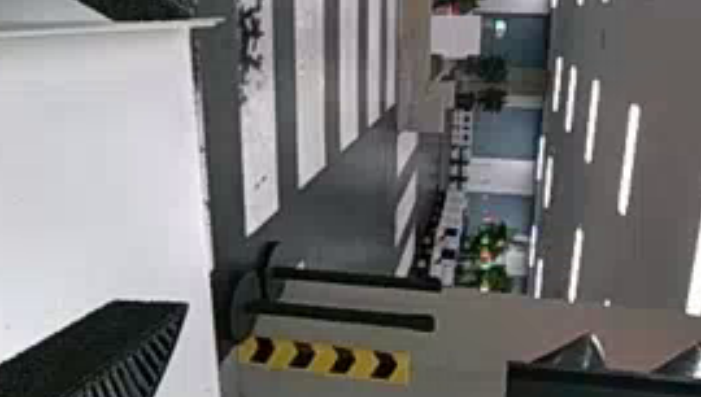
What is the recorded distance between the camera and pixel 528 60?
12395 millimetres

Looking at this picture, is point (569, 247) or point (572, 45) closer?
point (569, 247)

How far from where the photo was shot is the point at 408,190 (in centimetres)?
804.0

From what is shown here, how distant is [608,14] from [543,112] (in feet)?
17.220

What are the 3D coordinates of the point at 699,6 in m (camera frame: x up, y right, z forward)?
(1.516, 2.759, 4.159)

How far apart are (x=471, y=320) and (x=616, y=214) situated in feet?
14.163

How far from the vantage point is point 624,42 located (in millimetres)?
6440

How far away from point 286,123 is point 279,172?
27.3cm

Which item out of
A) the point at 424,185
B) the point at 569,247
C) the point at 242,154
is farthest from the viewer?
the point at 424,185

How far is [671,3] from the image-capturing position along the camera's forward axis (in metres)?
4.845

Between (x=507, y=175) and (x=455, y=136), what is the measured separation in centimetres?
153.3

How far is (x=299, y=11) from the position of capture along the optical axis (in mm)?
3054

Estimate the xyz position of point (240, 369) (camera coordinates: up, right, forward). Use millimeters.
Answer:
(-782, -499, 2672)

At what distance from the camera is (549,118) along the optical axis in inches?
476.60

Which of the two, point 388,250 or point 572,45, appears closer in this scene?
point 388,250

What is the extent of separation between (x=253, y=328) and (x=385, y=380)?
68.6cm

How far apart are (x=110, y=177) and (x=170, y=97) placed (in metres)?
0.112

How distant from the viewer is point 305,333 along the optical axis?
2.763 m

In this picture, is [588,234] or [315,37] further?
[588,234]

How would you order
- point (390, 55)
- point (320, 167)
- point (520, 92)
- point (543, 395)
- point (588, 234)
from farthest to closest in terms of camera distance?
point (520, 92) → point (588, 234) → point (390, 55) → point (320, 167) → point (543, 395)

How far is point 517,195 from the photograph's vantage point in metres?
13.092

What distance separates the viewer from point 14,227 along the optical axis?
15.54 inches

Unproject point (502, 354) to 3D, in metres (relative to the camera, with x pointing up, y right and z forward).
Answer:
(-0.708, 0.695, 2.571)
